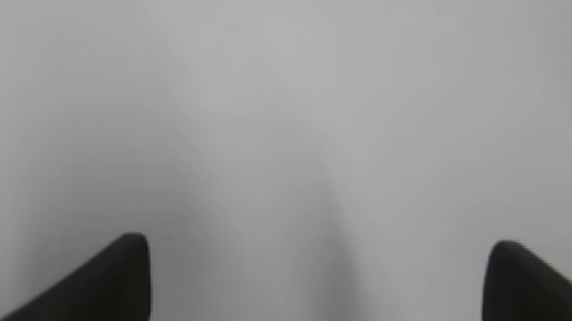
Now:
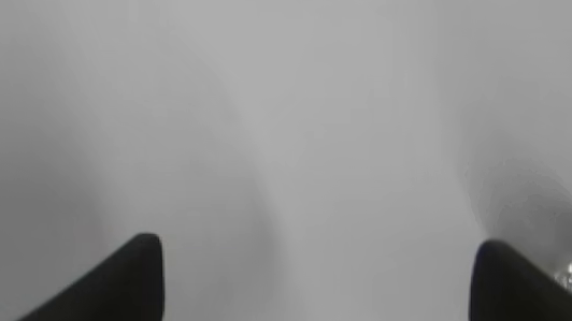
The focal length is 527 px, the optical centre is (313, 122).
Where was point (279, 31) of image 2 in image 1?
[397, 26]
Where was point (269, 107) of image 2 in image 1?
[392, 101]
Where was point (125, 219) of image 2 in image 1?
[252, 210]
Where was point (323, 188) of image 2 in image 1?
[455, 183]
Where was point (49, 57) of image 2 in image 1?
[178, 56]
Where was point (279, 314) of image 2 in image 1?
[416, 315]
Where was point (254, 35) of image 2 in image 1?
[372, 31]
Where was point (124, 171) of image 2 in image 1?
[249, 162]
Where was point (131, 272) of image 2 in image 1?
on the gripper
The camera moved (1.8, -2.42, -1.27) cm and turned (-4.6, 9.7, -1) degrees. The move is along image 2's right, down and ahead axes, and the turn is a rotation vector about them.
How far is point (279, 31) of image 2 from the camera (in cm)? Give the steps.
Match in image 1: (397, 26)
Lens distortion: small
Corrected for the turn = (397, 26) rotated by (4.6, -9.7, 1) degrees = (310, -16)
Parallax in y = -16 - 31 = -47 px
Pixels from centre = -16 - 122 = -138 px
Depth = (focal length * move down - pixels from centre * move ahead) / parallax = (527 * (-2.42) - (-138) * (-1.27)) / (-47) = (-1275.34 - 175.26) / (-47) = -1450.6 / (-47) = 30.9 cm
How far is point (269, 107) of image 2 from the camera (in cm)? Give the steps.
Match in image 1: (392, 101)
Lens distortion: small
Corrected for the turn = (392, 101) rotated by (4.6, -9.7, 1) degrees = (303, 59)
Parallax in y = 59 - 107 = -48 px
Pixels from centre = 59 - 122 = -63 px
Depth = (focal length * move down - pixels from centre * move ahead) / parallax = (527 * (-2.42) - (-63) * (-1.27)) / (-48) = (-1275.34 - 80.01) / (-48) = -1355.35 / (-48) = 28.2 cm
